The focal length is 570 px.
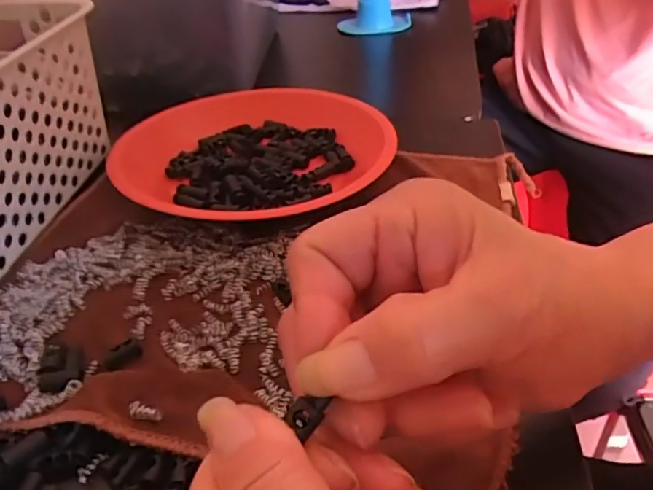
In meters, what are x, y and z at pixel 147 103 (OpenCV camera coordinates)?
(-0.172, -0.136, 0.553)

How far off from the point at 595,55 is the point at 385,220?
2.343 ft

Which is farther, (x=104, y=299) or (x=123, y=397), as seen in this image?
(x=104, y=299)

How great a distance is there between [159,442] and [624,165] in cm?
76.0

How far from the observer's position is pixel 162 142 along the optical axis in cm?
44.5

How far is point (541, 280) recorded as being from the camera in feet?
0.519

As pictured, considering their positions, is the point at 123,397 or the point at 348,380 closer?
the point at 348,380

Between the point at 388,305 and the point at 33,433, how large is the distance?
0.589 feet

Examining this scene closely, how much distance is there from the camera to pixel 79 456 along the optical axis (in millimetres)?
243

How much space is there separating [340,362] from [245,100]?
15.00 inches

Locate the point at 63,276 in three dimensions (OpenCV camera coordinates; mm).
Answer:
(-156, 19, 340)

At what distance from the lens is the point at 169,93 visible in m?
0.542

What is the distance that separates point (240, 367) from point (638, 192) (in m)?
0.709

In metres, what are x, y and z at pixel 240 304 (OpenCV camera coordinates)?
(-0.046, 0.032, 0.311)

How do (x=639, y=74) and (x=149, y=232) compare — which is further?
(x=639, y=74)

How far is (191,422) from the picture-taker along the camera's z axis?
0.809ft

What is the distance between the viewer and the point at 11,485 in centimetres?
22.8

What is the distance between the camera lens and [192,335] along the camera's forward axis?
29.6 cm

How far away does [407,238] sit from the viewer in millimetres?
171

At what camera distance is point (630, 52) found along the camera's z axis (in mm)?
726

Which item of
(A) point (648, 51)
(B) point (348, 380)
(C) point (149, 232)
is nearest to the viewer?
(B) point (348, 380)

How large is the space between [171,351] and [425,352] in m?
0.174

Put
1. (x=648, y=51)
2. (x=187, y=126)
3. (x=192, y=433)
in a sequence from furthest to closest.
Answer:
(x=648, y=51)
(x=187, y=126)
(x=192, y=433)
